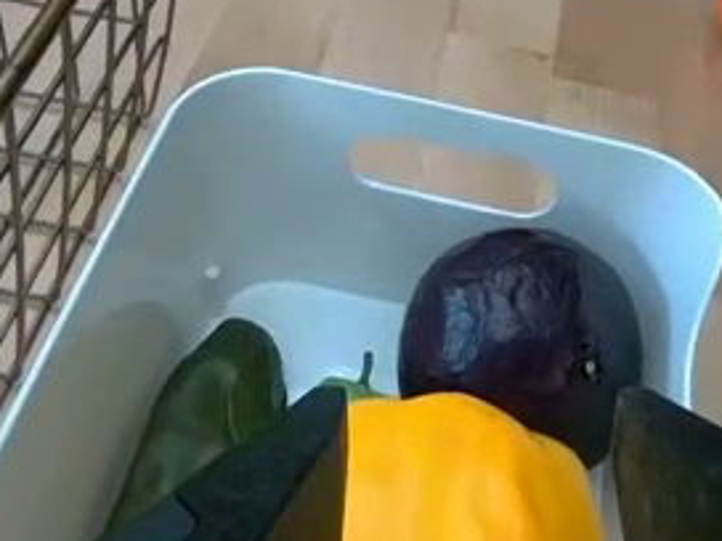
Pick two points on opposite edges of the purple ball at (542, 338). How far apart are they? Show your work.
Actual size ≈ 6.2 cm
Opposite edges: (414, 288), (641, 377)
Size in pixels = sqrt((641 - 414)^2 + (377 - 288)^2) = 244 px
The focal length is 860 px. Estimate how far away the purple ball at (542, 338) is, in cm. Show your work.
Distance from the camera = focal length * actual size / size in pixels = 860 * 6.2 / 244 = 21.9 cm
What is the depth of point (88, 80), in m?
0.324
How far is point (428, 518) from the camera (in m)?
0.157
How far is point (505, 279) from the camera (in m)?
0.211
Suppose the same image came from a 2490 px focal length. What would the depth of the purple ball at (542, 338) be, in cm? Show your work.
Distance from the camera = focal length * actual size / size in pixels = 2490 * 6.2 / 244 = 63.3 cm
